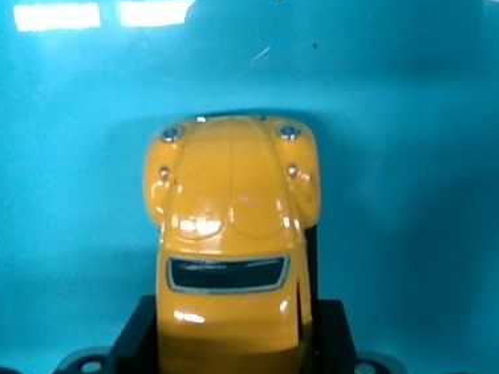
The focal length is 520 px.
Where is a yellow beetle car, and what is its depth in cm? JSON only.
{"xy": [230, 292], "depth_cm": 13.2}
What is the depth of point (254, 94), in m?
0.16
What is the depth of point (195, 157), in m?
0.14
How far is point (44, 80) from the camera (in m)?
0.16
